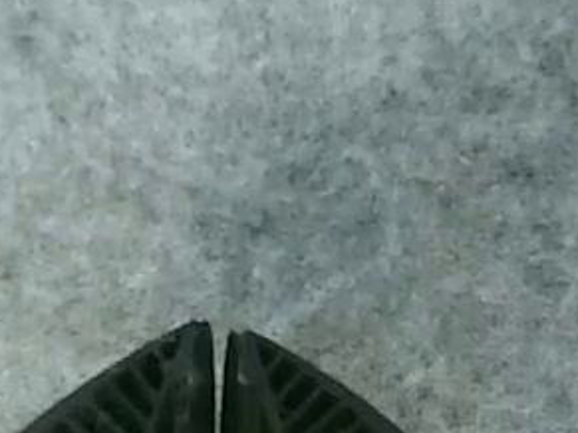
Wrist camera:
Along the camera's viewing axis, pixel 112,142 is 0.132 metres out.
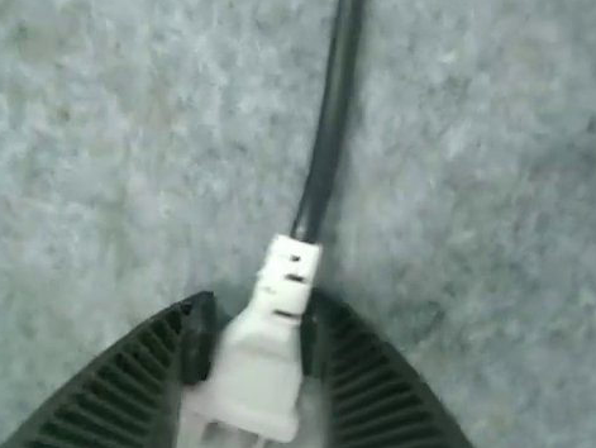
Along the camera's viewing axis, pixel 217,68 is 0.117 metres out.
